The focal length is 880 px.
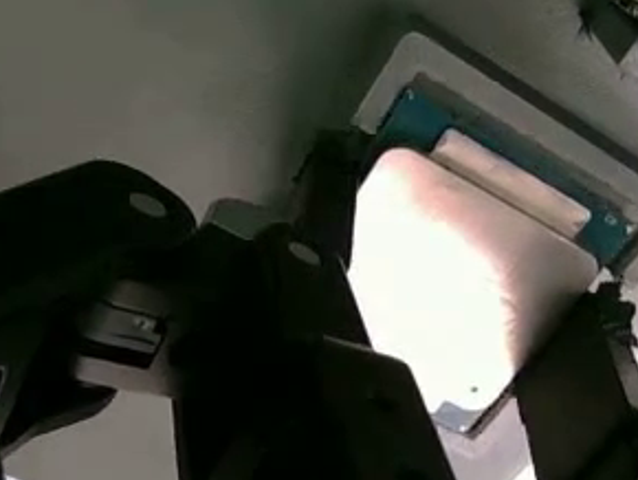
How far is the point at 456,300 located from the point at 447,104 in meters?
0.03

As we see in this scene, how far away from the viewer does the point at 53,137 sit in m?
0.16

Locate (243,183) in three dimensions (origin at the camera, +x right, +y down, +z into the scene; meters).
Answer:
(-0.013, -0.010, 0.161)

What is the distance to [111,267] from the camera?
0.10 meters

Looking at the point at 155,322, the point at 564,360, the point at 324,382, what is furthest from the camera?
the point at 564,360

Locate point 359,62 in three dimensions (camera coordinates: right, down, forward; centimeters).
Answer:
(0.7, -2.9, 14.9)

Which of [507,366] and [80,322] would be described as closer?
[80,322]

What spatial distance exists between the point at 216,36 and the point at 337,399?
8.4cm

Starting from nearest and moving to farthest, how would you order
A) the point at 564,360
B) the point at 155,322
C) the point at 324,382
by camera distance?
the point at 324,382 → the point at 155,322 → the point at 564,360

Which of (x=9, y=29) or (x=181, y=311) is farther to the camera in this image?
(x=9, y=29)

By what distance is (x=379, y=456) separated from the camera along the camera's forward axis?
0.08 metres

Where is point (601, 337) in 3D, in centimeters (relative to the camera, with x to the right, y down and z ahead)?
(4.5, 1.6, 13.5)

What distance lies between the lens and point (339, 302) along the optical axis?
0.346ft

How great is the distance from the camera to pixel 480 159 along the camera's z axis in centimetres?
14.0

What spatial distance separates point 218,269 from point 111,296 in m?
0.01

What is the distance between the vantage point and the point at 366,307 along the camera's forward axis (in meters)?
0.15

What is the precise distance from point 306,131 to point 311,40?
0.02 metres

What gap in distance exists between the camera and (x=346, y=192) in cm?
13.3

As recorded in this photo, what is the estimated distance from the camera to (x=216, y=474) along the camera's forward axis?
0.331 ft

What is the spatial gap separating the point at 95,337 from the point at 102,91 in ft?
0.21

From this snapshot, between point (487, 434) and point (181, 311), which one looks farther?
point (487, 434)

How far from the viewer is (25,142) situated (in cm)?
16.1
